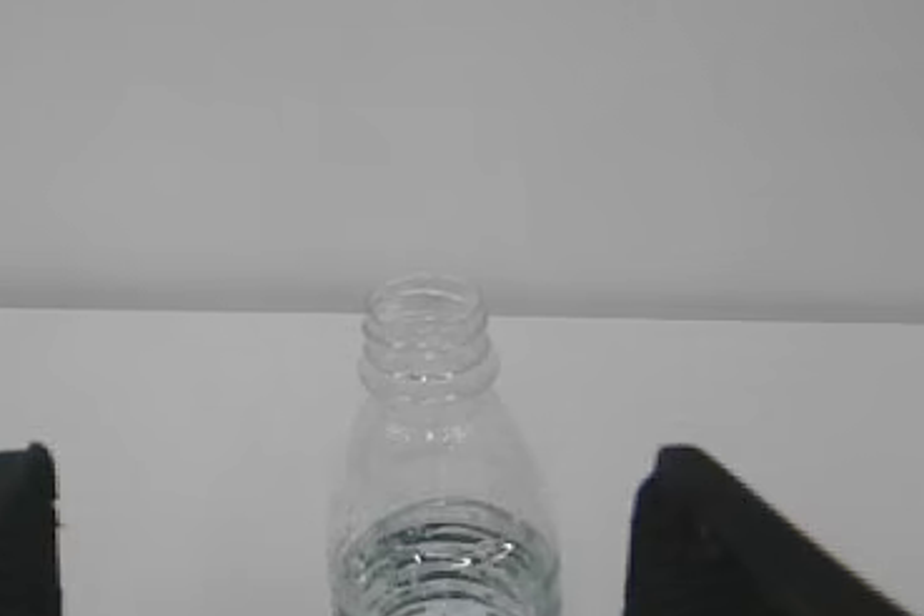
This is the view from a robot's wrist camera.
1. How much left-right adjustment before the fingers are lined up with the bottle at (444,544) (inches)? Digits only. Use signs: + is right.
1.1
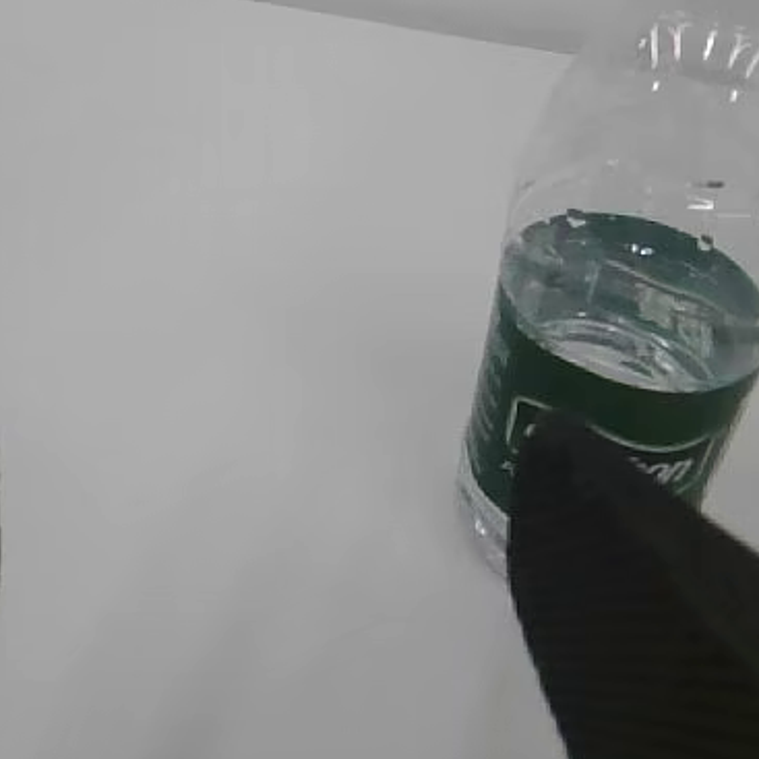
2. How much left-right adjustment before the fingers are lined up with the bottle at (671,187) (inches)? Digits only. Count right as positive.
3.2
